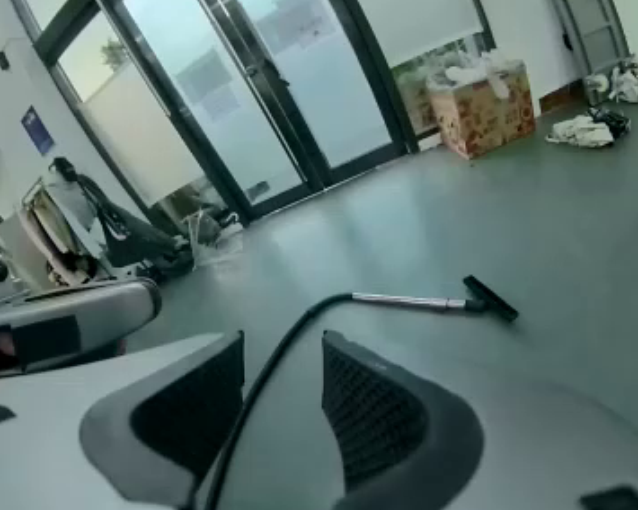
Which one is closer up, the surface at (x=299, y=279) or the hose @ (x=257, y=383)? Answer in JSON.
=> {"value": "hose @ (x=257, y=383)"}
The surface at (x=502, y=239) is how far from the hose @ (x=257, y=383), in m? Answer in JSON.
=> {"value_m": 1.23}
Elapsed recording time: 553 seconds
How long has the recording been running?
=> The recording has been running for 553 seconds.
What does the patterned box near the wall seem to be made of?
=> Cardboard
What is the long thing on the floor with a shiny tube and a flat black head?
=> It looks like a vacuum cleaner hose with a floor head attached.
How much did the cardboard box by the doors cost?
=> I can't tell the box's price from the photo.
